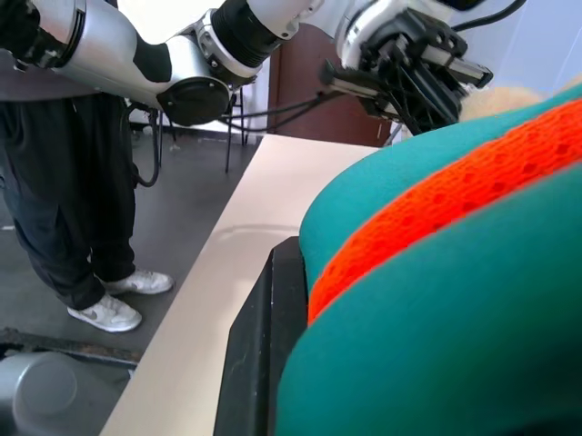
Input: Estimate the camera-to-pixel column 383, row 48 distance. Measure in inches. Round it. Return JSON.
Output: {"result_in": 9}
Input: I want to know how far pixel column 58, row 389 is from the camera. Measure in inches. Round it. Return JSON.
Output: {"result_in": 15}
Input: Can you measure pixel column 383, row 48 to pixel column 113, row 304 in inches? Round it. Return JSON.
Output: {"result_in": 41}
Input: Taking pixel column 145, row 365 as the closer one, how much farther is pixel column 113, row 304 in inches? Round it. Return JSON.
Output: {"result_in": 29}
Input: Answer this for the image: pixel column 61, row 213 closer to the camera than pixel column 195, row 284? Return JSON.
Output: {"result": false}
